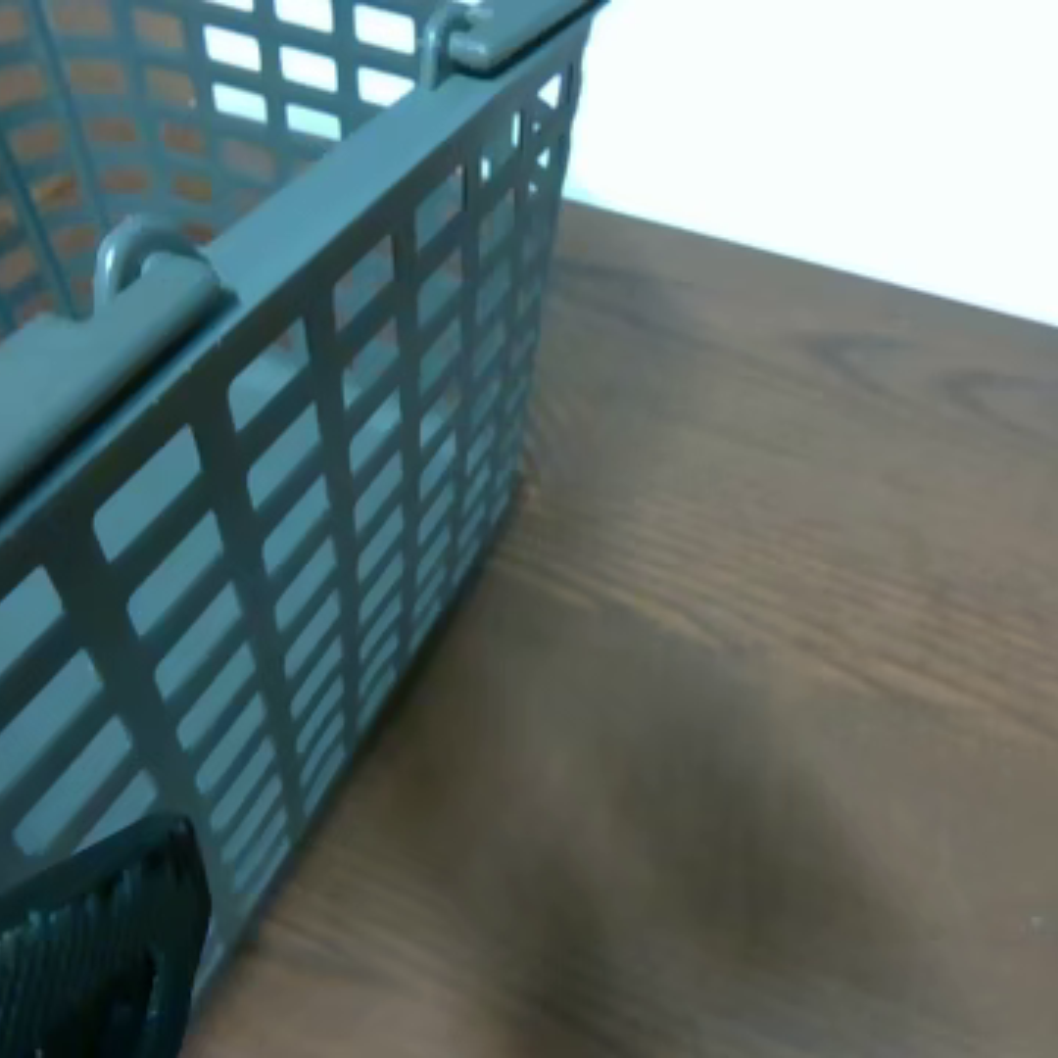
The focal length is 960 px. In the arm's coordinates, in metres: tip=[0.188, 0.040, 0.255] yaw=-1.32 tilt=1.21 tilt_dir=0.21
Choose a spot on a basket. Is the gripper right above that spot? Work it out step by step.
Basket: pixel (77, 598)
Going straight down, the gripper lands: below the image
Gap right in the image ≈ -0.086 m
Gap up in the image ≈ 0.054 m
Image right, in the arm's axes = (cos(yaw), sin(yaw)) = (cos(-1.32), sin(-1.32)) = (0.248, -0.969)
Image up, in the arm's axes = (-sin(yaw), cos(yaw)) = (0.969, 0.248)
Move = gap right · image right + gap up · image up = -0.086 · (0.248, -0.969) + 0.054 · (0.969, 0.248) = (0.031, 0.097) m
Target = tip + move = (0.188, 0.040) + (0.031, 0.097) = (0.219, 0.137) m
Distance to move = √(0.031² + 0.097²) = 0.102 m
Lined up (within 0.02 m)? 0.102 ≥ 0.02, so no
